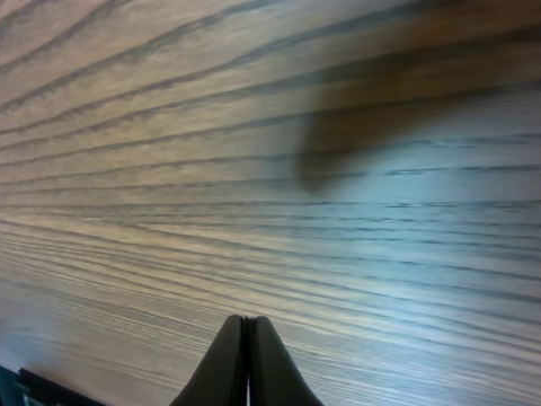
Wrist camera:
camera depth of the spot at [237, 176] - 4.3 inches
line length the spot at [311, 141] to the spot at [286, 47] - 0.9 inches
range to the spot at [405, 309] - 4.8 inches
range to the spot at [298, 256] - 4.8 inches
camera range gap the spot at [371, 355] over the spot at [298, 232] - 1.3 inches
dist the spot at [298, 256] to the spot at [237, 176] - 1.4 inches
